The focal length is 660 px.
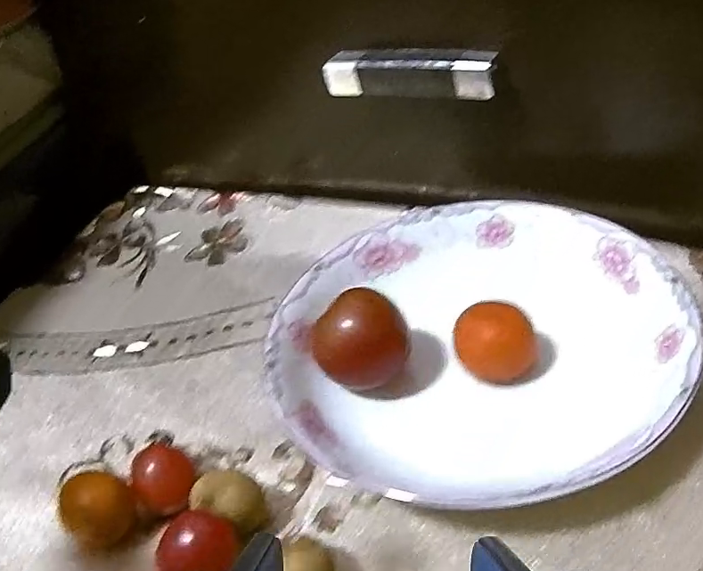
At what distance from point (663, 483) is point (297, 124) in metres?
0.289

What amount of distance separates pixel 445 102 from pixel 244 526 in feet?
0.782

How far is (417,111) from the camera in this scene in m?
0.358

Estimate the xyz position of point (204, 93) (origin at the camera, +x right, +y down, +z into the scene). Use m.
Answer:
(-0.095, -0.127, 0.412)

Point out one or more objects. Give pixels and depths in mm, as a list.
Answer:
- plate [633, 450]: 200 mm
- dark tomato [359, 338]: 266 mm

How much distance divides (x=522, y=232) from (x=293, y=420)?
0.512 feet

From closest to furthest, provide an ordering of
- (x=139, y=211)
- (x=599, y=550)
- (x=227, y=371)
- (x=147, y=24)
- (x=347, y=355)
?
1. (x=599, y=550)
2. (x=347, y=355)
3. (x=227, y=371)
4. (x=147, y=24)
5. (x=139, y=211)

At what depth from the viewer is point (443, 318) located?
0.310 m

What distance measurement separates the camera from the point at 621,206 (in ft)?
1.094

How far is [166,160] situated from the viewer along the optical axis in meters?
0.464

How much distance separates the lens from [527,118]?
33.1 centimetres

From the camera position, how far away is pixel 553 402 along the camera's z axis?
0.259 meters

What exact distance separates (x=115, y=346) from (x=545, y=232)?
0.785 ft

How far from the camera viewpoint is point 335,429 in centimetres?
25.8

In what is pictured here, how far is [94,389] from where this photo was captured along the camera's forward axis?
327 mm

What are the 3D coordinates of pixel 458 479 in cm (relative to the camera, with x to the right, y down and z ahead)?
(4.0, 7.2, 23.8)

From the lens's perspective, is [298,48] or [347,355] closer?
[347,355]

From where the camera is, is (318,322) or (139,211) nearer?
(318,322)
